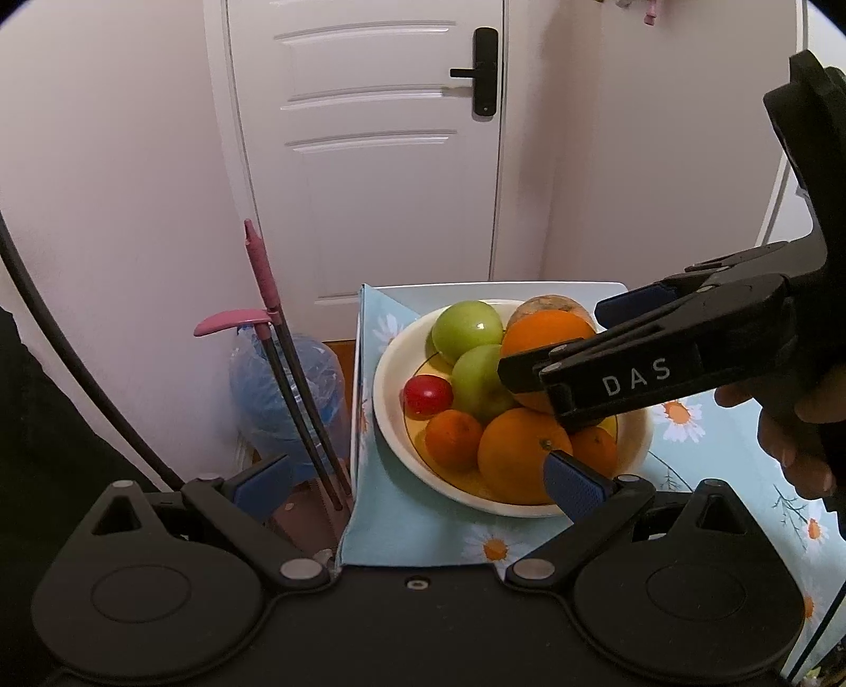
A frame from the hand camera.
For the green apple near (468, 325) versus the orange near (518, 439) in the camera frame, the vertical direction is up.
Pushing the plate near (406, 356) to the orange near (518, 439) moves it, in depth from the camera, closer
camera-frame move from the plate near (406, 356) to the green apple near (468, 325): 2 in to the right, 1 in up and 1 in back
